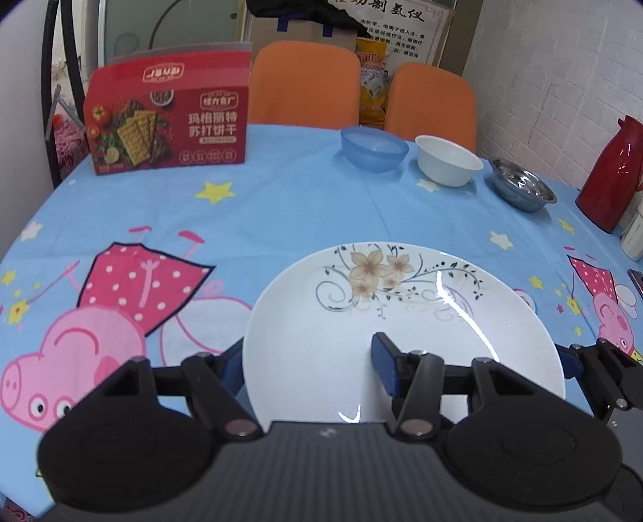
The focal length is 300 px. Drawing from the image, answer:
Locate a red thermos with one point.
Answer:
(613,173)

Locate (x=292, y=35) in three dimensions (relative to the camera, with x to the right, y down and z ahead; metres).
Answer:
(-0.146, -0.874, 0.870)

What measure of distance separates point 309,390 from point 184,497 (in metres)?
0.10

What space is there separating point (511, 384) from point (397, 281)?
10.7cm

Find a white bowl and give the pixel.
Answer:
[448, 160]

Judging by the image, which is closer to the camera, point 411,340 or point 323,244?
point 411,340

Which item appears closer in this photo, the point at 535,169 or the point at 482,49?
the point at 535,169

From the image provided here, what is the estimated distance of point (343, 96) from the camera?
80.0cm

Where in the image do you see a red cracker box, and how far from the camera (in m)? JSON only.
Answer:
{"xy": [169, 121], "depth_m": 0.295}

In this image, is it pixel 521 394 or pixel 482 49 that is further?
pixel 482 49

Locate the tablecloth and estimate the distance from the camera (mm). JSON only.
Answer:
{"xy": [281, 201], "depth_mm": 318}

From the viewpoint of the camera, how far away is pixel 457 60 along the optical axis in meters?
1.12

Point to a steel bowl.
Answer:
(523,190)

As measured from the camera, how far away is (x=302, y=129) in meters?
0.49

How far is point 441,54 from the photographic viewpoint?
3.618 feet

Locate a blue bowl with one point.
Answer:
(374, 147)

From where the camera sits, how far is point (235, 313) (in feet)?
0.68

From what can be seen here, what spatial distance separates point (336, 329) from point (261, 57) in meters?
0.91

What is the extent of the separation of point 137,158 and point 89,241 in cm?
14.7

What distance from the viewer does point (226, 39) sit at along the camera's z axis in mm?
1000

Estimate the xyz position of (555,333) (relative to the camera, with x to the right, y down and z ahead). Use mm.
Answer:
(237, 70, 244)

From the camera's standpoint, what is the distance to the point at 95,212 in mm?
259

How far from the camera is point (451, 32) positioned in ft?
3.29
